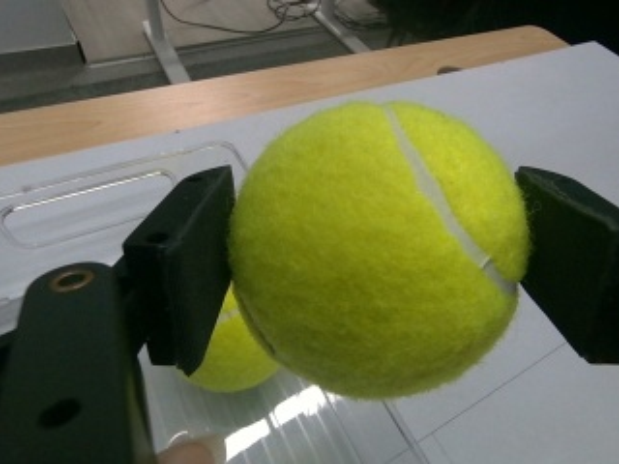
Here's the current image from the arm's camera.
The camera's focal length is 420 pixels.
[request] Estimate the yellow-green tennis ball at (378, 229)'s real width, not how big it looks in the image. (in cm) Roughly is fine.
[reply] Maybe 7 centimeters.
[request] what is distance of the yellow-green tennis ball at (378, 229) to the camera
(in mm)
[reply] About 78 millimeters.
